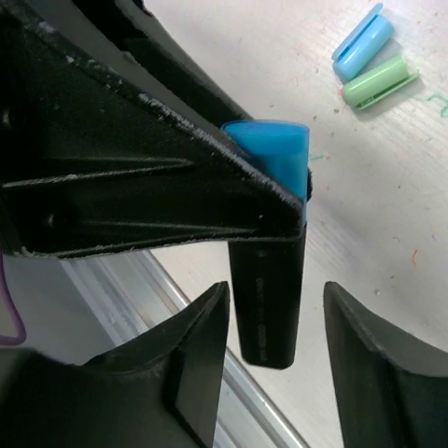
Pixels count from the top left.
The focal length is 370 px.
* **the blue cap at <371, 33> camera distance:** 215 millimeters
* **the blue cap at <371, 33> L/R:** right
